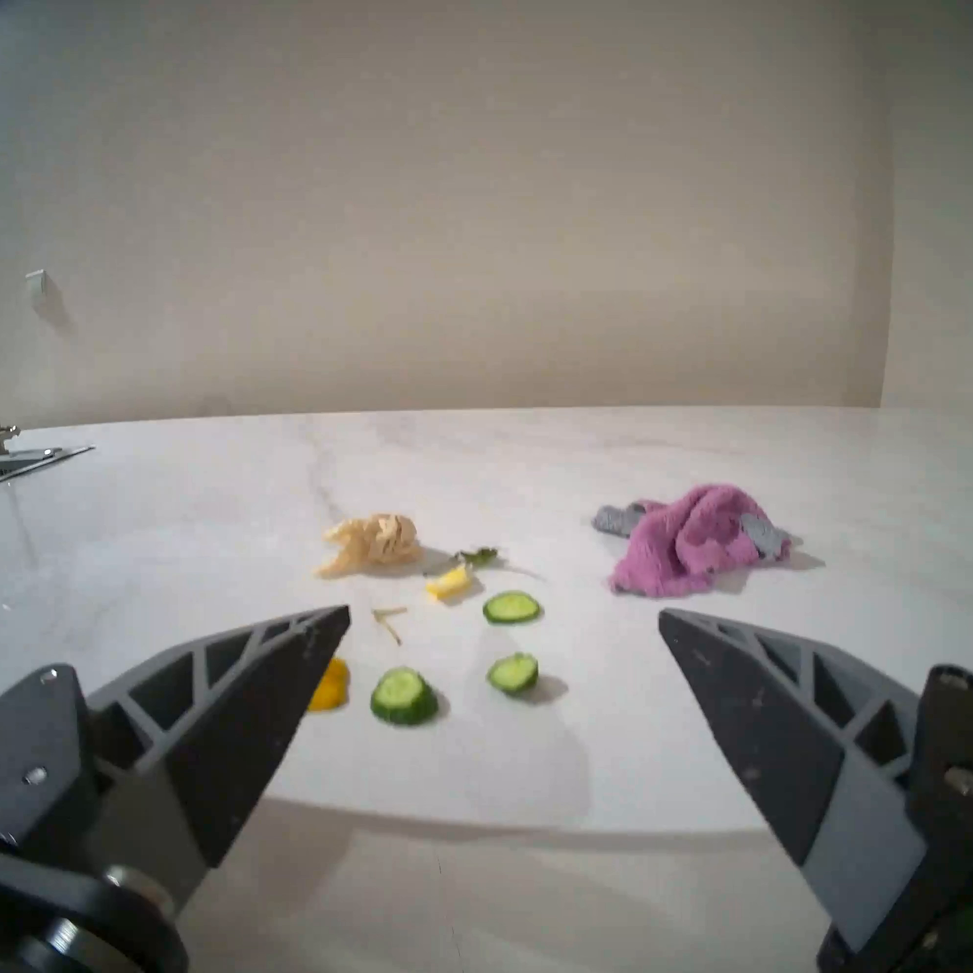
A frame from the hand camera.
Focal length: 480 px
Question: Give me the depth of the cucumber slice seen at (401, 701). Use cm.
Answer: 19.3cm

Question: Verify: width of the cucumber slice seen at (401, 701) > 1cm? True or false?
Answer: True

